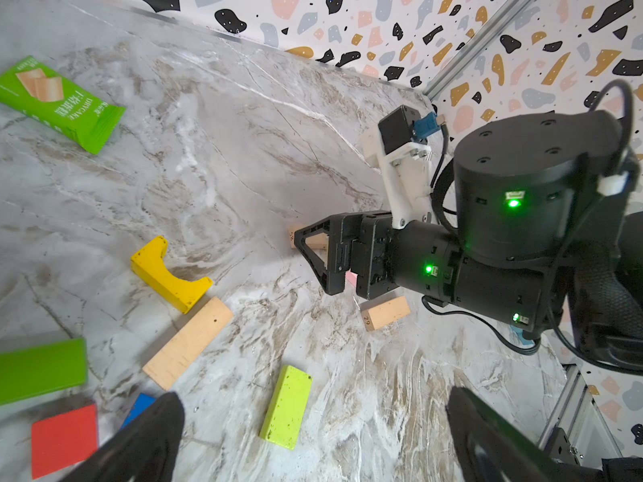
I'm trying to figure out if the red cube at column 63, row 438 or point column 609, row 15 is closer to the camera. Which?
The red cube at column 63, row 438

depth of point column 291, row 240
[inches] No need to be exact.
13 in

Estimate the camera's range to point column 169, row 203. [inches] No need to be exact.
11 in

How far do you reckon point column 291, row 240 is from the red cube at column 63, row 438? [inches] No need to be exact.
9 in

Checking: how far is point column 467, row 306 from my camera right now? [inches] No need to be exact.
8 in

